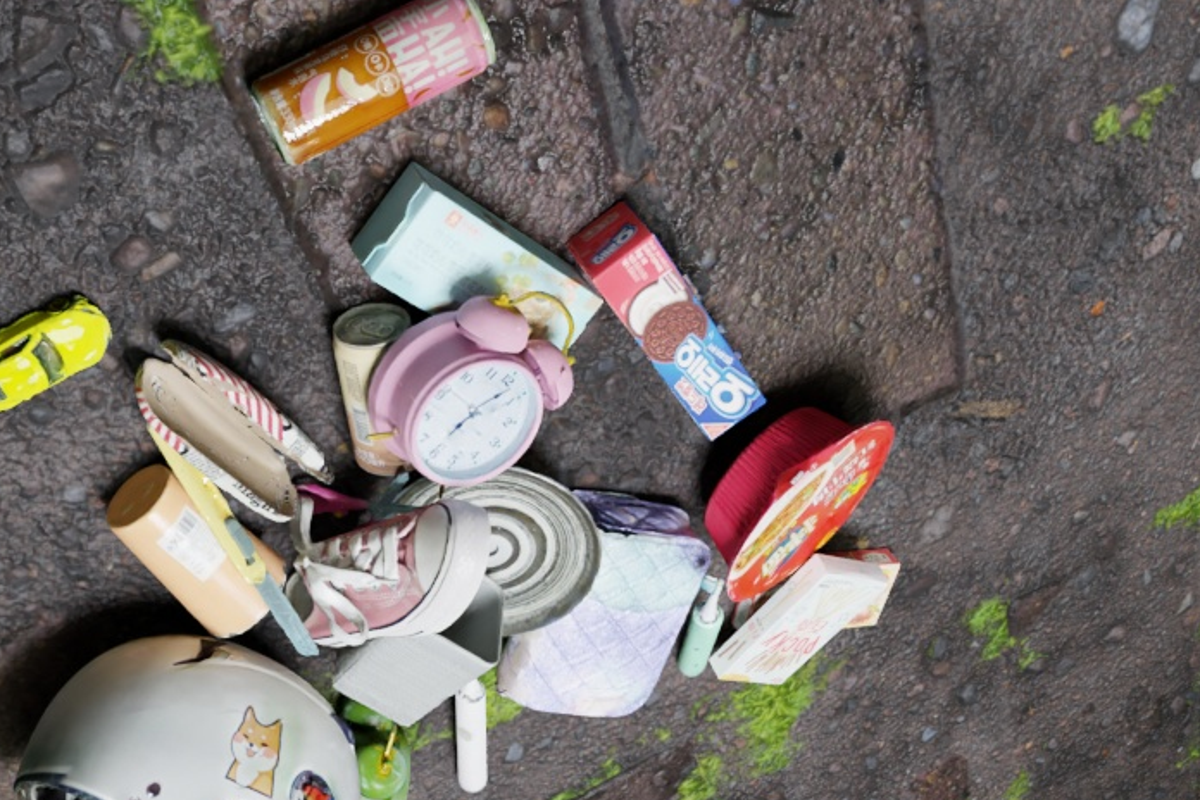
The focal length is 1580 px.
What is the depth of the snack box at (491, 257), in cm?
110.3
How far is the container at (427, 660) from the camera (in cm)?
124.2
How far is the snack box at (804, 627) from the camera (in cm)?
142.3
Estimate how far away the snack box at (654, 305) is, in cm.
119.3
